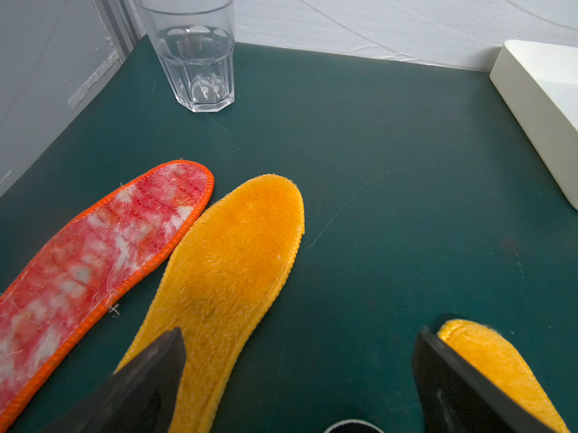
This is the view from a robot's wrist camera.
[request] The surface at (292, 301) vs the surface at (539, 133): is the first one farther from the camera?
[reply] no
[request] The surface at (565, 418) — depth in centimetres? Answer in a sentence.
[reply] It's 12.9 cm away.
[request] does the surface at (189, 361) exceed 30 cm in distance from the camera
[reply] no
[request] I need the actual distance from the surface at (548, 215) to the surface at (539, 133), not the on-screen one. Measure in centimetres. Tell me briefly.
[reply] 10.2 cm
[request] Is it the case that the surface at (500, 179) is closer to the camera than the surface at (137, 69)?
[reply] yes
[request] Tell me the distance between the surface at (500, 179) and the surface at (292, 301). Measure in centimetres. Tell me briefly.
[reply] 23.4 cm or so.
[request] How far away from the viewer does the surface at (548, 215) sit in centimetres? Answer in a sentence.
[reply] It's 20.6 cm away.
